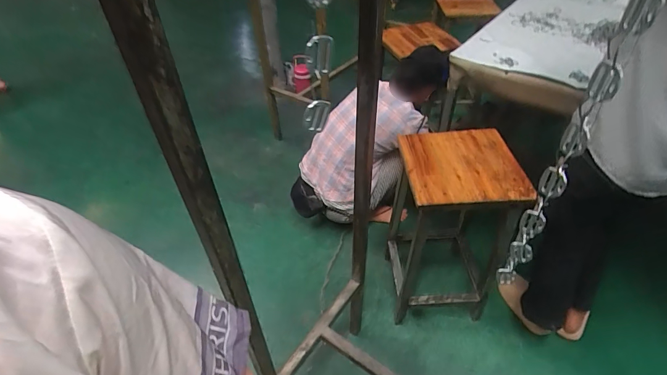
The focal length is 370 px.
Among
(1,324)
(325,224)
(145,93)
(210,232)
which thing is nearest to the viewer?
(1,324)

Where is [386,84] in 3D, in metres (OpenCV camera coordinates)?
(0.210, -0.408, 1.460)

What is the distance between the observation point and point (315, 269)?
1.514 metres

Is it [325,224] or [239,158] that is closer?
[325,224]

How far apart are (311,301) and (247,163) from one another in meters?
0.927

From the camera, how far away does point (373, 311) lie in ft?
4.536

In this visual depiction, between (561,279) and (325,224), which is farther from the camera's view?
(325,224)

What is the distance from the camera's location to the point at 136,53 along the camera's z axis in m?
0.301

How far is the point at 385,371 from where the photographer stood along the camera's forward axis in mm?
907

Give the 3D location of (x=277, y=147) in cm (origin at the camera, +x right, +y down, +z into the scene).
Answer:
(-30.2, -21.5, 198.5)

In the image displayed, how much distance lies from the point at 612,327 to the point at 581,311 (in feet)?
0.502

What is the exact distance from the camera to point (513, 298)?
1282mm

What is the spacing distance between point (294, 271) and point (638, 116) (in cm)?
123.4

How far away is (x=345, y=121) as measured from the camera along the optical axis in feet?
4.570

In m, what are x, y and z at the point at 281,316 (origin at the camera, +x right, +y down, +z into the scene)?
(-0.203, 0.506, 1.445)

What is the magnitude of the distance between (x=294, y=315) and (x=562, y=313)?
0.931 m

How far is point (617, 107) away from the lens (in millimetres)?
706

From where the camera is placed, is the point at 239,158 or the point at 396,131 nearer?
the point at 396,131

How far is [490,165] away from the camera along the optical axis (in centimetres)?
103.8

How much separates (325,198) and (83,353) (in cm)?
133.0

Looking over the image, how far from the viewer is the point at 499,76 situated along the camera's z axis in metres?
1.060

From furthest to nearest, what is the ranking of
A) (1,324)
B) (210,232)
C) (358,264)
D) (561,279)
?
(561,279)
(358,264)
(210,232)
(1,324)

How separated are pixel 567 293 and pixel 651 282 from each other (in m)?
0.418
